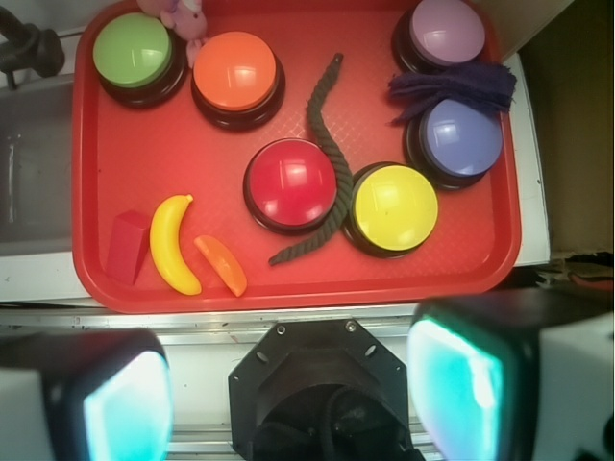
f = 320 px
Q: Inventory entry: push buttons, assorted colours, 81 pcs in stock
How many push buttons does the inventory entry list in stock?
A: The entry lists 81 pcs in stock.
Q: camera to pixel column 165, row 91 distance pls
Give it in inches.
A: 11.2 inches
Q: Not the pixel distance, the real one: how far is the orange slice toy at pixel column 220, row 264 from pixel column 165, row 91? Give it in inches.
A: 6.6 inches
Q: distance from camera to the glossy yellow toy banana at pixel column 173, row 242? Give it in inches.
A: 10.6 inches
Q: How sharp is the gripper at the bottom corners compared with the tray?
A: Blurrier than the tray.
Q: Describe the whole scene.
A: A red tray sits next to a grey sink, with round push buttons in several colours and a few small toys and other items on it. A dark piece of rope winds between the red and yellow buttons, and a dark purple cloth lies by the right side. Parts of a gripper with glowing blue-green areas show at the bottom of the view.
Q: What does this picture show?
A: A red tray seen from above holds several colourful round buttons, a toy banana, a red block, an orange wedge-shaped piece, a dark rope and a bundle of dark purple cloth.
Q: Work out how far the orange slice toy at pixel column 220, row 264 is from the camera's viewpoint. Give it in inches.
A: 10.6 inches
